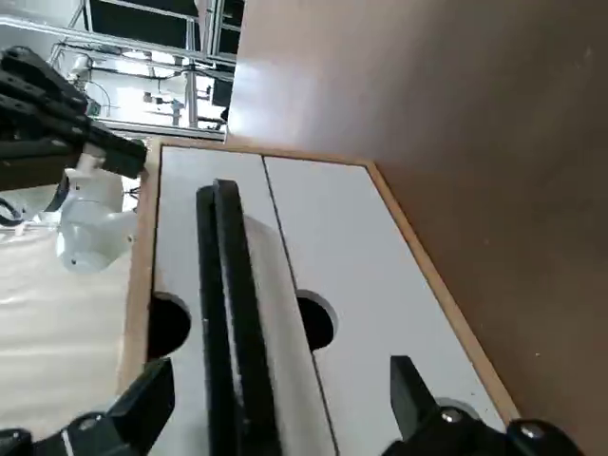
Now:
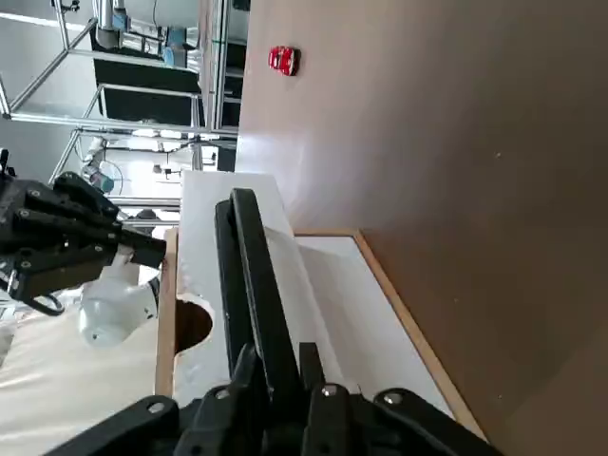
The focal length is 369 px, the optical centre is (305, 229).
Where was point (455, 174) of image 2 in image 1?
[515, 85]
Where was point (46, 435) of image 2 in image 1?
[29, 355]
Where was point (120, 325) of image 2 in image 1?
[101, 252]
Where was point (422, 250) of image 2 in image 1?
[453, 182]
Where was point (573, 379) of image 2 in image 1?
out of view
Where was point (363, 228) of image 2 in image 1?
[378, 160]
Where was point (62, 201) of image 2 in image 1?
[10, 79]
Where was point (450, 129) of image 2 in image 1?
[517, 26]
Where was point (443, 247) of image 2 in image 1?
[483, 178]
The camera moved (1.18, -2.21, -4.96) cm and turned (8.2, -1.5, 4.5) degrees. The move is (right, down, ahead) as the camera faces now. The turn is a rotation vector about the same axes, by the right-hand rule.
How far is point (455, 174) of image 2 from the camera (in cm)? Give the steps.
Same point in image 1: (515, 85)
Lens distortion: small
Without the rotation = (515, 85) rotated by (-8.2, 1.5, -4.5) degrees = (508, 126)
Parallax in x = 508 − 455 = 53 px
Pixels from centre = 508 − 305 = 203 px
Depth = (focal length × move right − pixels from centre × move ahead) / parallax = (369 × 1.18 − 203 × (-4.96)) / 53 = (435.42 − (-1006.88)) / 53 = 1442.3 / 53 = 27.2 cm
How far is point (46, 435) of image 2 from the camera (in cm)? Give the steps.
Same point in image 1: (29, 355)
Lens distortion: small
Without the rotation = (29, 355) rotated by (-8.2, 1.5, -4.5) degrees = (39, 437)
Parallax in x = 39 − 46 = -7 px, too small to triangulate
Depth ≈ 124.2 cm
